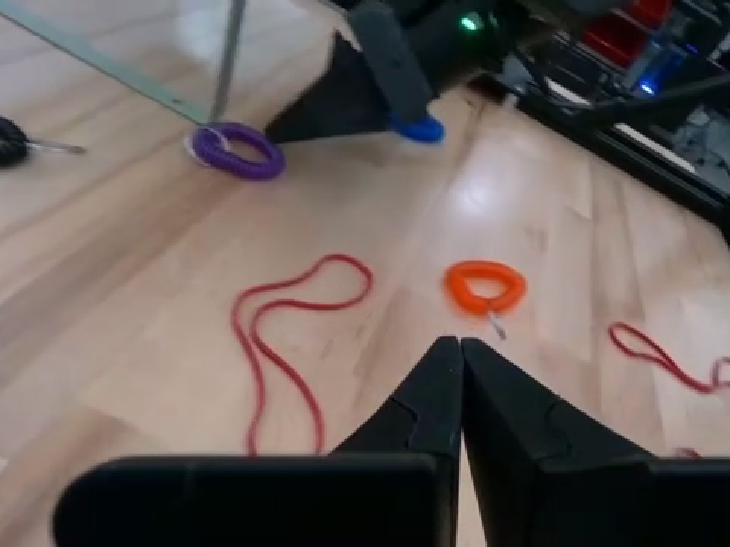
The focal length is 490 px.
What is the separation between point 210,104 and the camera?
34.5 cm

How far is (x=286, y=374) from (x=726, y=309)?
42.1 centimetres

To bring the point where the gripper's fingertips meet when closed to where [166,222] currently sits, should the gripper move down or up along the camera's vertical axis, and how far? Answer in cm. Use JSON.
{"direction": "up", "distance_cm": 4.6}

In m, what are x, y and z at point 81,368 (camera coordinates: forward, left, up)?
(0.197, 0.106, -0.036)

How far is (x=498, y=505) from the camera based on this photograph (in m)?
0.07

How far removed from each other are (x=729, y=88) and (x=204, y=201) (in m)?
0.53

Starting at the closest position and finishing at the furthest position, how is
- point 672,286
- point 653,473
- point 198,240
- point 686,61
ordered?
point 653,473 < point 198,240 < point 672,286 < point 686,61

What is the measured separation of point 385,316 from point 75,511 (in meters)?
0.23

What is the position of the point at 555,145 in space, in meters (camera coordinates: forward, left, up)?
(0.533, -0.214, 0.144)

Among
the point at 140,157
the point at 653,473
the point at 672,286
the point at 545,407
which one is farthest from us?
the point at 672,286

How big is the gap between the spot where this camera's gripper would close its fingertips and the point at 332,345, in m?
0.14

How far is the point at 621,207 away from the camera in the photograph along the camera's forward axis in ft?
1.60

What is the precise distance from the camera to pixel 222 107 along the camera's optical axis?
0.33 m

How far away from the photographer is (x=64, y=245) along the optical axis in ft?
0.76

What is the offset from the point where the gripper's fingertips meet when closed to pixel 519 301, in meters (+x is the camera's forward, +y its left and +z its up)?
(0.212, -0.081, 0.001)

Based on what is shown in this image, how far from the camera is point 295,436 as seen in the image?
0.20 meters

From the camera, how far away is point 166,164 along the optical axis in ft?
0.95

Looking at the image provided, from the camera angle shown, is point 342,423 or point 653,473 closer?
point 653,473

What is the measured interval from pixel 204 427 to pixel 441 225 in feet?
0.69

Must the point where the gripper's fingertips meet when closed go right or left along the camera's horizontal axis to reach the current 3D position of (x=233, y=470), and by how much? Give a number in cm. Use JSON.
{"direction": "left", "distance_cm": 3.1}

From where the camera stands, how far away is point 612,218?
463mm

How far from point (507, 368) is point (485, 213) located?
30.9 cm

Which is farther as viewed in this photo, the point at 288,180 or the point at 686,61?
the point at 686,61

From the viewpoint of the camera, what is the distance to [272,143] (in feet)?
1.08

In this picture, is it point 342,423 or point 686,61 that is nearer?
point 342,423

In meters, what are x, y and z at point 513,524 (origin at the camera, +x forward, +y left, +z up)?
(0.065, -0.020, -0.034)

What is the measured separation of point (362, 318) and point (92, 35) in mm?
272
